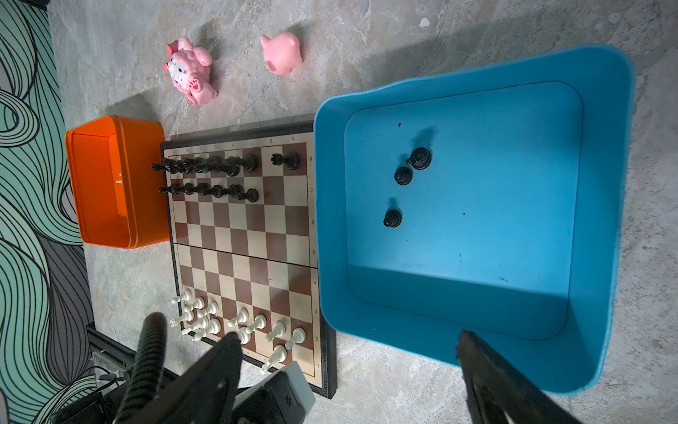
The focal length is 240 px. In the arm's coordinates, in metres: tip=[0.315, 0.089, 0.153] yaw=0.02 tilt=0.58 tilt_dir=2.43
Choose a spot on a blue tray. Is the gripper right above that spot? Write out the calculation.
Blue tray: at (495, 261)
Going straight down, the gripper lands at: (413, 252)
Offset right in the picture: about 0.065 m
Offset up in the picture: about 0.002 m
Picture right, in the arm's axes = (cos(yaw), sin(yaw)) = (cos(0.02), sin(0.02)) = (1.000, 0.020)
Picture up, in the arm's axes = (-sin(yaw), cos(yaw)) = (-0.020, 1.000)
Move = offset right * picture right + offset up * picture up = 0.065 * (1.000, 0.020) + 0.002 * (-0.020, 1.000) = (0.065, 0.003) m
Goal = tip + move = (0.315, 0.089) + (0.065, 0.003) = (0.380, 0.092) m
Length of the move = sqrt(0.065^2 + 0.003^2) = 0.065 m
Lined up (within 0.02 m)? 0.065 >= 0.02, so no
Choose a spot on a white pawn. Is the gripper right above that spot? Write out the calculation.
White pawn: at (297, 334)
Going straight down, the gripper lands at: (413, 252)
Offset right in the picture: about -0.123 m
Offset up in the picture: about -0.099 m
Picture right, in the arm's axes = (cos(yaw), sin(yaw)) = (cos(0.02), sin(0.02)) = (1.000, 0.020)
Picture up, in the arm's axes = (-sin(yaw), cos(yaw)) = (-0.020, 1.000)
Move = offset right * picture right + offset up * picture up = -0.123 * (1.000, 0.020) + (-0.099) * (-0.020, 1.000) = (-0.121, -0.101) m
Goal = tip + move = (0.315, 0.089) + (-0.121, -0.101) = (0.194, -0.012) m
Length of the move = sqrt((-0.121)^2 + (-0.101)^2) = 0.158 m
Lined up (within 0.02 m)? 0.158 >= 0.02, so no
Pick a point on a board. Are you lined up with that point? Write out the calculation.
Board: at (243, 246)
Going straight down, the gripper lands at: (413, 252)
Offset right in the picture: about -0.209 m
Offset up in the picture: about -0.013 m (as if seen from straight overhead; perspective puts the point's pixel above the landing spot)
Picture right, in the arm's axes = (cos(yaw), sin(yaw)) = (cos(0.02), sin(0.02)) = (1.000, 0.020)
Picture up, in the arm's axes = (-sin(yaw), cos(yaw)) = (-0.020, 1.000)
Move = offset right * picture right + offset up * picture up = -0.209 * (1.000, 0.020) + (-0.013) * (-0.020, 1.000) = (-0.209, -0.017) m
Goal = tip + move = (0.315, 0.089) + (-0.209, -0.017) = (0.106, 0.072) m
Length of the move = sqrt((-0.209)^2 + (-0.017)^2) = 0.210 m
Lined up (within 0.02 m)? 0.210 >= 0.02, so no
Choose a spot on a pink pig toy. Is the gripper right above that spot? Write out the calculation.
Pink pig toy: at (187, 66)
Going straight down, the gripper lands at: (413, 252)
Offset right in the picture: about -0.261 m
Offset up in the picture: about 0.190 m
Picture right, in the arm's axes = (cos(yaw), sin(yaw)) = (cos(0.02), sin(0.02)) = (1.000, 0.020)
Picture up, in the arm's axes = (-sin(yaw), cos(yaw)) = (-0.020, 1.000)
Move = offset right * picture right + offset up * picture up = -0.261 * (1.000, 0.020) + 0.190 * (-0.020, 1.000) = (-0.265, 0.185) m
Goal = tip + move = (0.315, 0.089) + (-0.265, 0.185) = (0.050, 0.274) m
Length of the move = sqrt((-0.265)^2 + 0.185^2) = 0.323 m
Lined up (within 0.02 m)? 0.323 >= 0.02, so no
